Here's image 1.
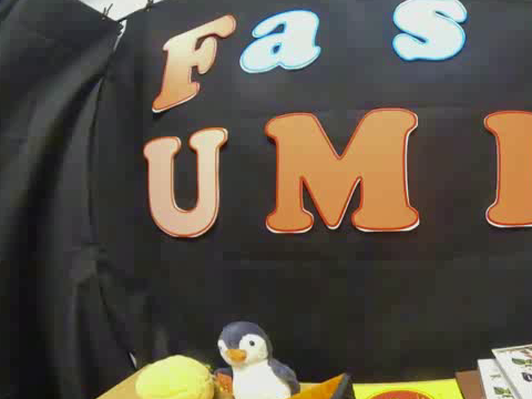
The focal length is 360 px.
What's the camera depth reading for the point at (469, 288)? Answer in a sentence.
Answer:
The scene depth at the point at (469, 288) is 69.2 cm.
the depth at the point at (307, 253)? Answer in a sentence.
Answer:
Along the camera's viewing axis, the point at (307, 253) is 84.7 cm out.
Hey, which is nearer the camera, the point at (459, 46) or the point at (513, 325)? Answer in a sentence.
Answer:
Of the point at (459, 46) and the point at (513, 325), the camera is closer to the point at (513, 325).
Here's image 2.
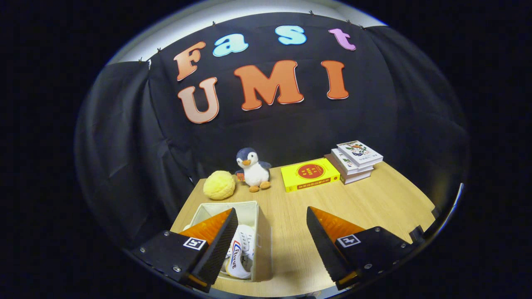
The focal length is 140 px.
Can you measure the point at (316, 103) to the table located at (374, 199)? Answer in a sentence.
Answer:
The table located at (374, 199) lies at a distance from the point at (316, 103) of about 65.2 cm.
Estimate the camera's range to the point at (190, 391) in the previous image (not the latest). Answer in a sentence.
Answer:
By my estimate, the point at (190, 391) in the previous image (not the latest) is 60.9 cm from the camera.
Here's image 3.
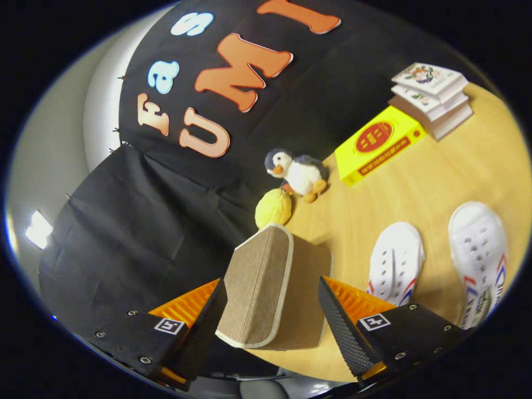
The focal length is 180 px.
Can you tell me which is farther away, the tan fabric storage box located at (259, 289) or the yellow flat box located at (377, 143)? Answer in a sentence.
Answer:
In this photo, of the tan fabric storage box located at (259, 289) and the yellow flat box located at (377, 143), the more distant one is the yellow flat box.
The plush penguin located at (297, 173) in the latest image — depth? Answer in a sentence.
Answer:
By my estimate, the plush penguin located at (297, 173) in the latest image is 56.2 cm from the camera.
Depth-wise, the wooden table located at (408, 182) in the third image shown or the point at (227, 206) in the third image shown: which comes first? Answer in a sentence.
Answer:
Out of the wooden table located at (408, 182) in the third image shown and the point at (227, 206) in the third image shown, closest to the camera is the wooden table located at (408, 182) in the third image shown.
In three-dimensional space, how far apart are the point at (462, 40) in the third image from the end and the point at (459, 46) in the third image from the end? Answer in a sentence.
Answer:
Taking depth into account, the point at (462, 40) in the third image from the end and the point at (459, 46) in the third image from the end are 2.4 cm apart.
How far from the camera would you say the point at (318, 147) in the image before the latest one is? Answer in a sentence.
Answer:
The range from the camera to the point at (318, 147) in the image before the latest one is 84.1 cm.
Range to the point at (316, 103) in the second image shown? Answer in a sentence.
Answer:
The point at (316, 103) in the second image shown lies at roughly 72.0 cm from the camera.
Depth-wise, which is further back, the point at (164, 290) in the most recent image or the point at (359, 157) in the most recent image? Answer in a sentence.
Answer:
In terms of distance to the camera, between the point at (164, 290) in the most recent image and the point at (359, 157) in the most recent image the larger belongs to the point at (164, 290) in the most recent image.
